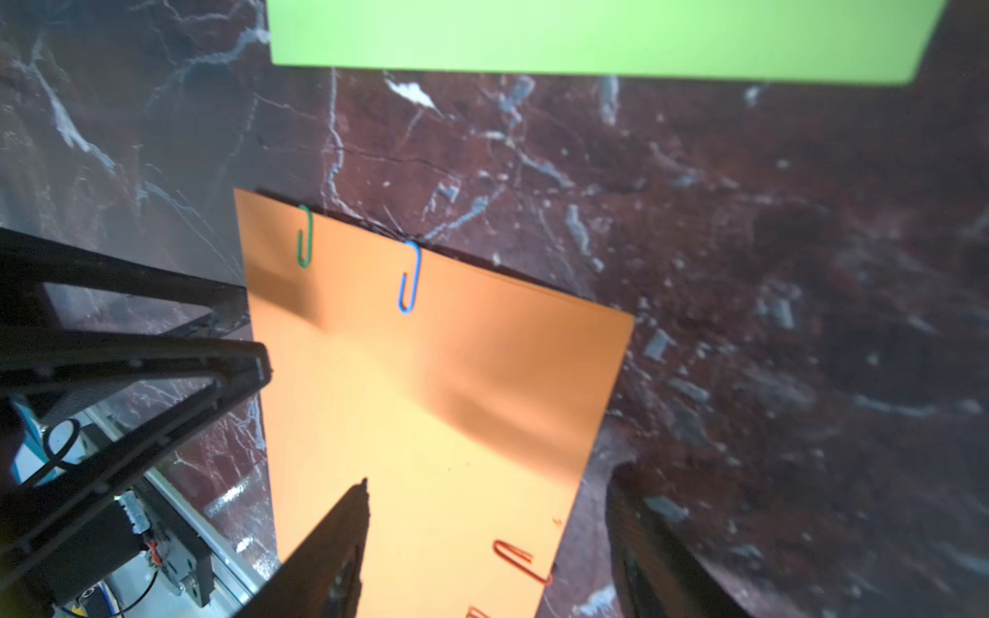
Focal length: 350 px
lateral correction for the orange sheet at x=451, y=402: left by 1.2 cm
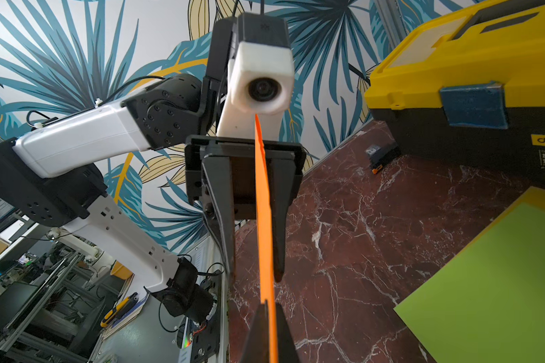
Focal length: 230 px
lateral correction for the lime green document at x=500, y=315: right by 25.0 cm
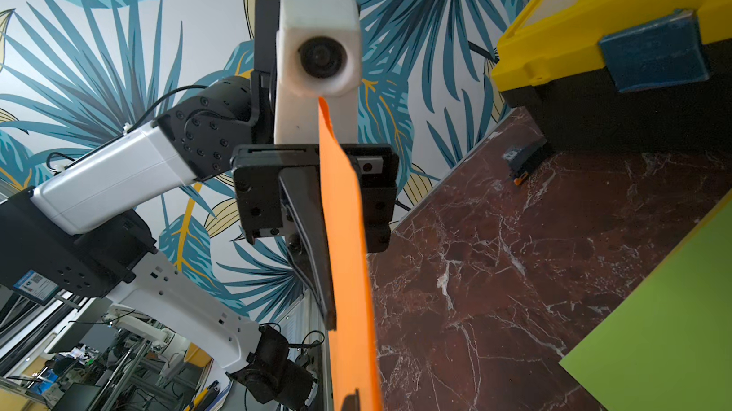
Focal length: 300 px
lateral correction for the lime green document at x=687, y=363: right by 24.7 cm
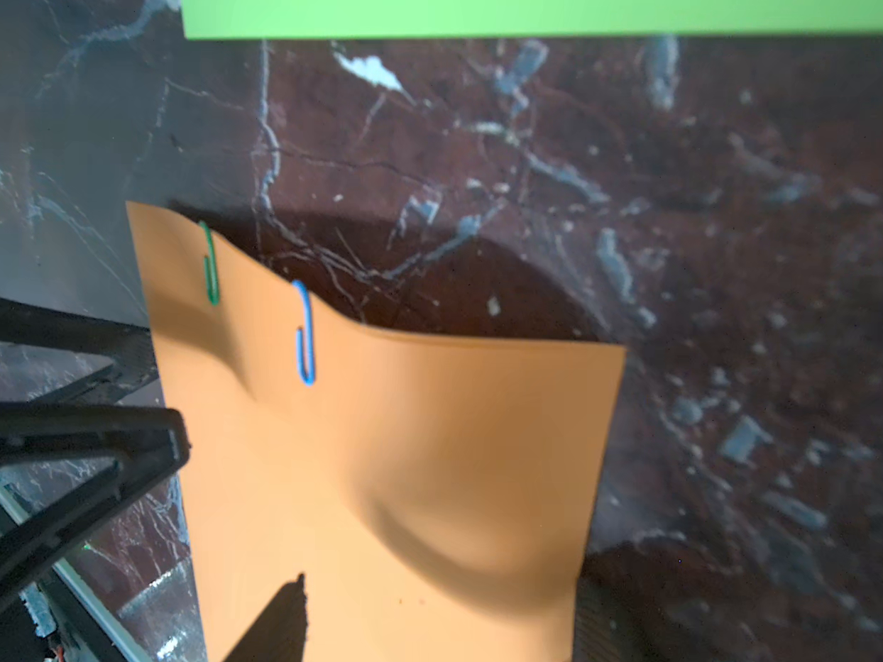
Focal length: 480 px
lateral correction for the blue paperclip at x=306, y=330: left by 3.3 cm
